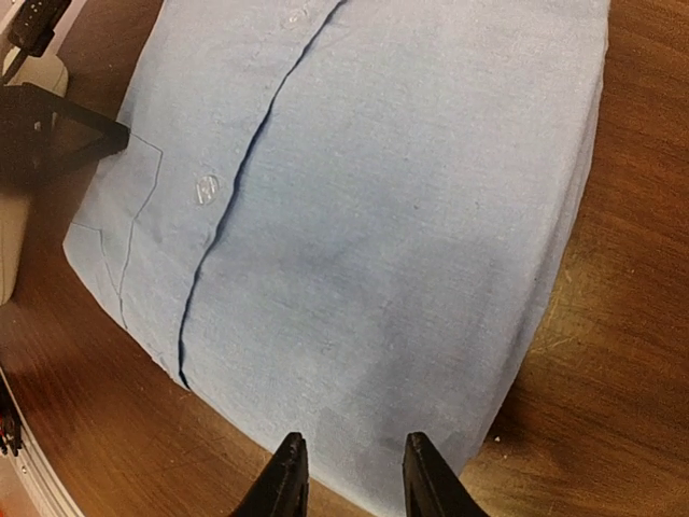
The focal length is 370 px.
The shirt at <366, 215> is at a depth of 12.6 cm.
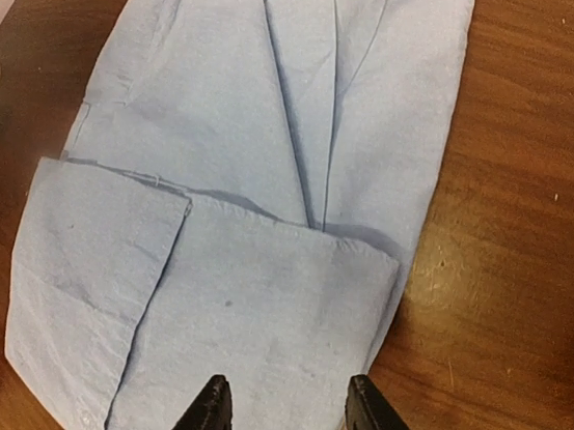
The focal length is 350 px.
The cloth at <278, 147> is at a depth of 17.4 cm.
